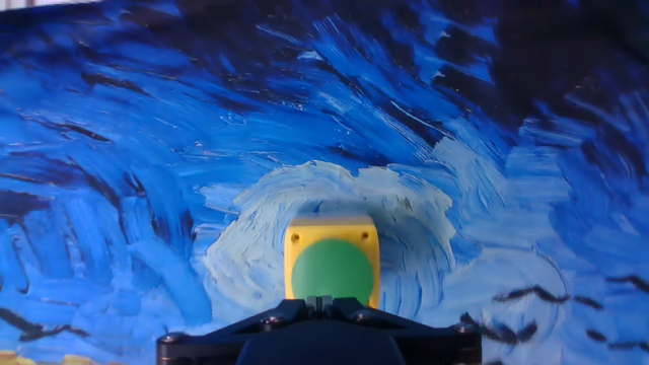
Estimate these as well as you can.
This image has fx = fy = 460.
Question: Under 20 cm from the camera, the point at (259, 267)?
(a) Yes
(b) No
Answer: (b) No

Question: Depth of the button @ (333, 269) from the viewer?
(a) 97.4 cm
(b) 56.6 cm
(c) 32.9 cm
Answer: (c) 32.9 cm

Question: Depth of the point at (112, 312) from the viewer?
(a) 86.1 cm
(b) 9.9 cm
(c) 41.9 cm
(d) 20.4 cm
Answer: (c) 41.9 cm

